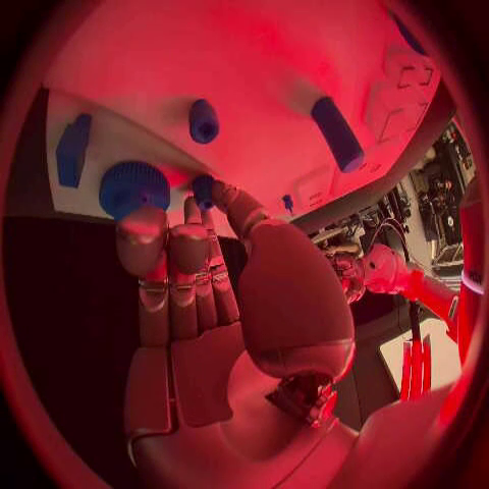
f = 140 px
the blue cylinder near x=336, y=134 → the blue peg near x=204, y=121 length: 6.8 centimeters
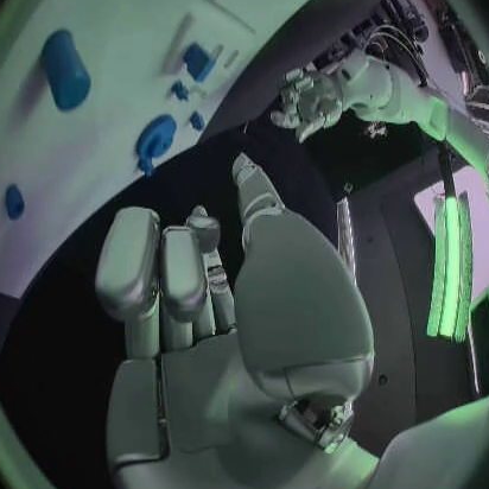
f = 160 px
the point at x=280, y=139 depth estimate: 152.8 centimeters
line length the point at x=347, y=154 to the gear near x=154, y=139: 287.3 centimeters
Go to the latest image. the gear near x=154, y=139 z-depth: 16.1 centimeters
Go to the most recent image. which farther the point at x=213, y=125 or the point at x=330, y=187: The point at x=330, y=187
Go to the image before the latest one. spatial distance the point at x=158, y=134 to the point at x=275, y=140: 7.7 centimeters
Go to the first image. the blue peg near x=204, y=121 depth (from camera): 4.5 centimeters
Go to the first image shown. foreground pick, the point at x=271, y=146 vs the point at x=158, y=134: The point at x=158, y=134
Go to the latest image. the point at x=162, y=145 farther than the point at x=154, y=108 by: 4.2 centimeters
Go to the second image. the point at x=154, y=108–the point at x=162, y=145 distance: 4.6 centimeters
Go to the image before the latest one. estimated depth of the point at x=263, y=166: 11.5 centimeters
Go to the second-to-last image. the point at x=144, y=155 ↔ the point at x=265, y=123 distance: 7.9 centimeters
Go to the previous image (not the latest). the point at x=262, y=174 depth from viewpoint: 12.7 centimeters
